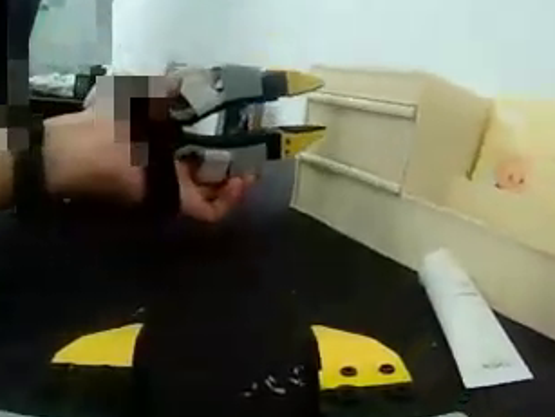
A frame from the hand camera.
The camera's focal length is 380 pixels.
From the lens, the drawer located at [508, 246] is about 22 cm away.
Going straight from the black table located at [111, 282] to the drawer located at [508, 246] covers 24 cm.
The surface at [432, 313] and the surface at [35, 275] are 23 cm apart.
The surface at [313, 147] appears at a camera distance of 37 cm.
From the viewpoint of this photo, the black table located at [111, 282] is 20 cm away.
